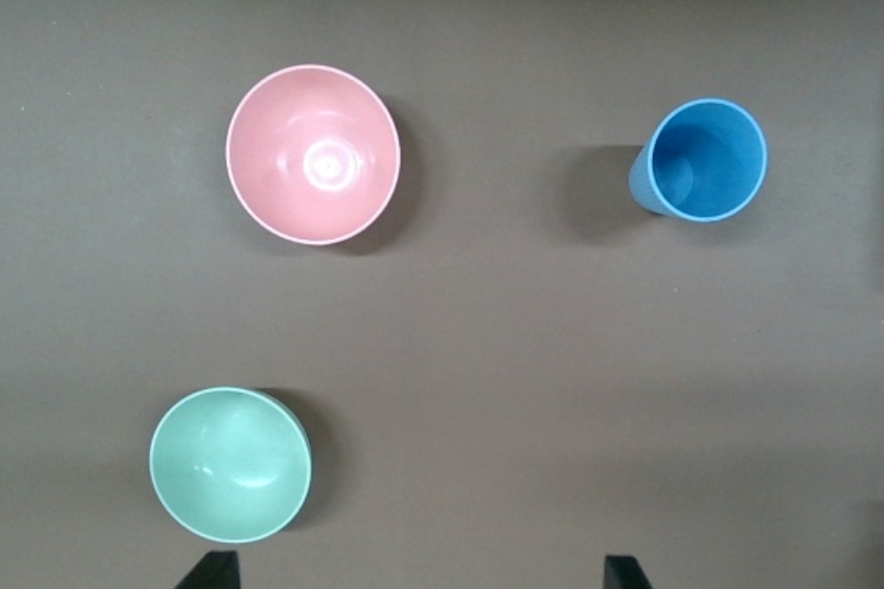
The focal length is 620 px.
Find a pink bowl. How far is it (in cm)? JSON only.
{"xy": [313, 146], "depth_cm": 51.3}
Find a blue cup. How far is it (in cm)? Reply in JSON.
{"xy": [699, 169], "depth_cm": 50.9}
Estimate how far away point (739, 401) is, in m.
0.554
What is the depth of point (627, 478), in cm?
56.4
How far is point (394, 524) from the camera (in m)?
0.572
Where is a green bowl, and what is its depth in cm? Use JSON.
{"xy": [228, 454], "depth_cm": 56.1}
